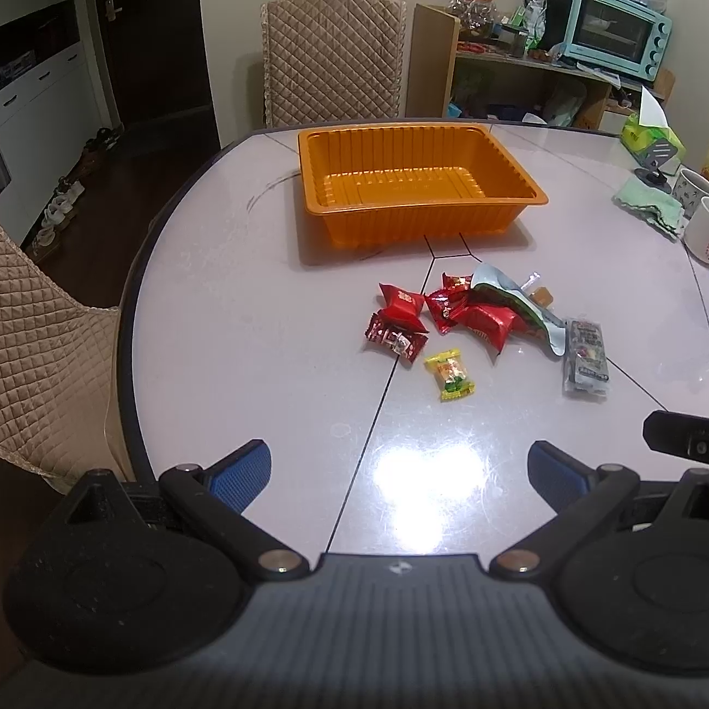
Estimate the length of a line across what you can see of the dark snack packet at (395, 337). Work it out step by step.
True size ≈ 5.3 cm
Edge pixels: (369, 323), (420, 350)
Size in the image = sqrt((420 - 369)^2 + (350 - 323)^2) = 58 px
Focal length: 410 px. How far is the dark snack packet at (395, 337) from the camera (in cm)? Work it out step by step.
Distance from the camera = focal length * true size / size in the image = 410 * 5.3 / 58 = 37.5 cm
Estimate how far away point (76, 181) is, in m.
1.73
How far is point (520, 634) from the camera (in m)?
0.04
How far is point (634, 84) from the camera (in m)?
1.08
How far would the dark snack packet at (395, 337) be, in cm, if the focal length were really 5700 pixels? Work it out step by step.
Distance from the camera = focal length * true size / size in the image = 5700 * 5.3 / 58 = 520.9 cm
